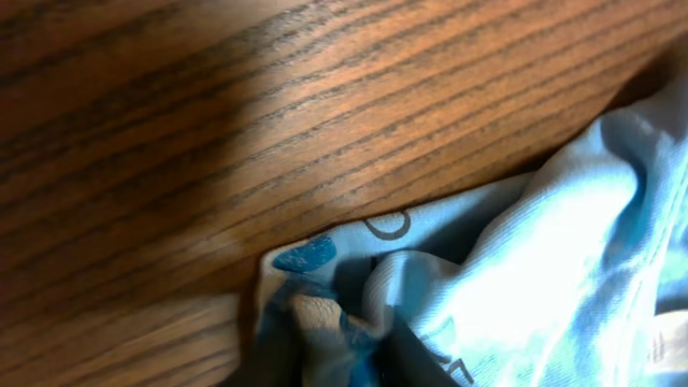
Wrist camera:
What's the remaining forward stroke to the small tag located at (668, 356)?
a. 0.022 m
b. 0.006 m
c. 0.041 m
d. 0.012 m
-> a
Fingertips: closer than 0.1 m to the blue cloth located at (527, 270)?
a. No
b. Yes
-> b
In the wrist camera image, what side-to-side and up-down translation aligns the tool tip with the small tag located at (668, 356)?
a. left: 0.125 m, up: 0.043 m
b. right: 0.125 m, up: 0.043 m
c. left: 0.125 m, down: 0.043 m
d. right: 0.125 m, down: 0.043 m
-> d
